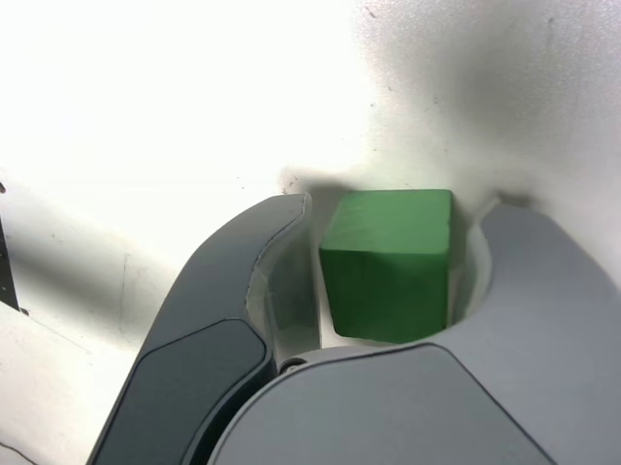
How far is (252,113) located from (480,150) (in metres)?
0.08

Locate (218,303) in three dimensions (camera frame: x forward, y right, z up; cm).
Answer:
(7.9, -1.8, -1.5)

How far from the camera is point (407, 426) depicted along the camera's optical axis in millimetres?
51

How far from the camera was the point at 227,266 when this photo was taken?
88 mm

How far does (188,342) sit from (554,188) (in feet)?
0.41

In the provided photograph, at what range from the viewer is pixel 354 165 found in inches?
5.66

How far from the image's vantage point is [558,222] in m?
0.13

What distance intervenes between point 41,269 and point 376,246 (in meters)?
0.25

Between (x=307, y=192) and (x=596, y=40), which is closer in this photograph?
(x=596, y=40)

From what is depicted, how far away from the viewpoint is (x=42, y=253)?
0.25 m

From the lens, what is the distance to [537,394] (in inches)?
2.09

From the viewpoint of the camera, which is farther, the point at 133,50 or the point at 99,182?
the point at 99,182

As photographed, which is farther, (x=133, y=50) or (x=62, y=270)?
(x=62, y=270)

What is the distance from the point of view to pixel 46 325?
0.31m

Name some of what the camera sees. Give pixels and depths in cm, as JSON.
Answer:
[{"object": "green cube", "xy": [390, 264], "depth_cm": 11.5}]

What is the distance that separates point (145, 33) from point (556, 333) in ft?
0.52

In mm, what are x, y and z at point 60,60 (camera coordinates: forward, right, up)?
(160, -105, 74)

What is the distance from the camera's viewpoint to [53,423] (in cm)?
45.8
